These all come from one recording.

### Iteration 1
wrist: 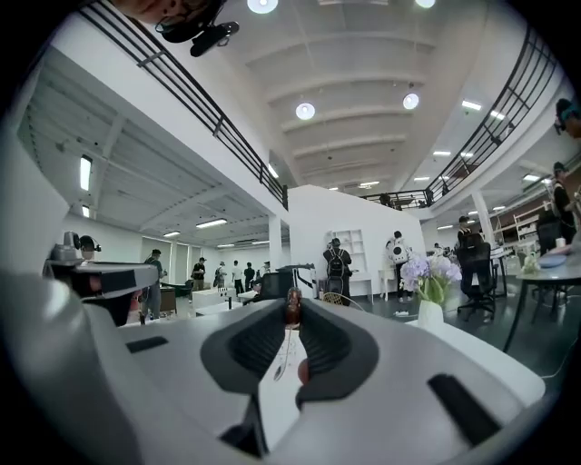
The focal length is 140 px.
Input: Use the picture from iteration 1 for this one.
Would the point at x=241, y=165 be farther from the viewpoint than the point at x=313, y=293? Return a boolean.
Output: false

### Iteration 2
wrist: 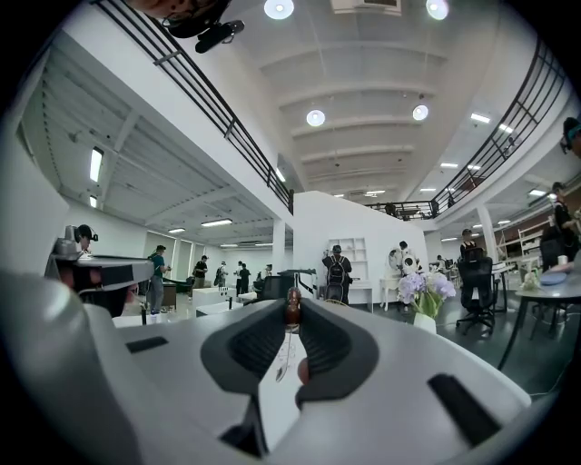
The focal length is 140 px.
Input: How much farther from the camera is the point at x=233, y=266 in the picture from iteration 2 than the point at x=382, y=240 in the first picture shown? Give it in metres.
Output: 3.23 m
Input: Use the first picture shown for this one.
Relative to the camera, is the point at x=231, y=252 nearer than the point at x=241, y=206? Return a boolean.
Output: false
